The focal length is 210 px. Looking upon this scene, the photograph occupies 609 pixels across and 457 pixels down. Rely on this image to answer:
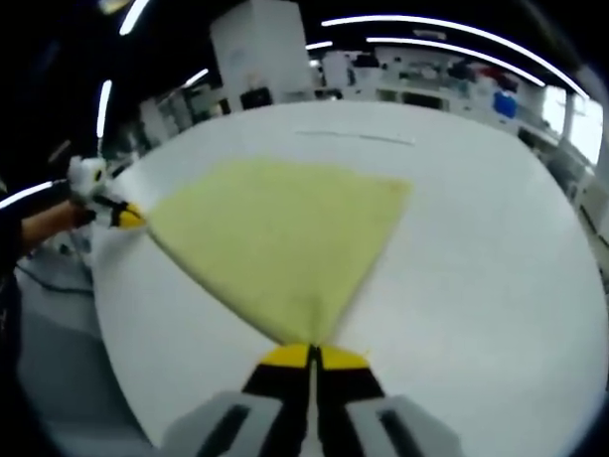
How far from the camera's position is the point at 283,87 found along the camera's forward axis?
2.370m

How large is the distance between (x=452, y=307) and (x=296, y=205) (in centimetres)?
19.2

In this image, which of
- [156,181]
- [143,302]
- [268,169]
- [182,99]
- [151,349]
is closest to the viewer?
[151,349]

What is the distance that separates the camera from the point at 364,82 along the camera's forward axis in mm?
1810

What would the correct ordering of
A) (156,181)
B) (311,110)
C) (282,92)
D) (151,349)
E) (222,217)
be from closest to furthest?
1. (151,349)
2. (222,217)
3. (156,181)
4. (311,110)
5. (282,92)

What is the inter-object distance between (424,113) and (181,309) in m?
0.770

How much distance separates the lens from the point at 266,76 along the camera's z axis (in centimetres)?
226.3

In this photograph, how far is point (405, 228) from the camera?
0.188 metres

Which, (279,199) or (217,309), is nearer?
(217,309)

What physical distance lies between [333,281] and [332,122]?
19.24 inches

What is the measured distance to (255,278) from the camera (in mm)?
165

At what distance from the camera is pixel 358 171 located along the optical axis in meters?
0.284

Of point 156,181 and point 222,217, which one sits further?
point 156,181

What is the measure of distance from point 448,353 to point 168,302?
25.3 cm

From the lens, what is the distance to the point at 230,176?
0.356 m

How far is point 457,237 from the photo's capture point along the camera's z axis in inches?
6.49

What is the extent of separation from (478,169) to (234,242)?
0.379 metres

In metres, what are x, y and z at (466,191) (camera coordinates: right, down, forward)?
(0.212, -0.055, 0.213)

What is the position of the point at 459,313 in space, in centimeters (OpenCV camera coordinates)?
(11.6, 6.1, 11.5)

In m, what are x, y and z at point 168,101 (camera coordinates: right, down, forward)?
(-3.444, -3.313, 3.761)

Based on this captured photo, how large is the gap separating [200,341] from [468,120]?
0.850m

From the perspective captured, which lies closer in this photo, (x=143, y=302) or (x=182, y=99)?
(x=143, y=302)

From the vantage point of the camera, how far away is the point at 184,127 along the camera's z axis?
4.387 m
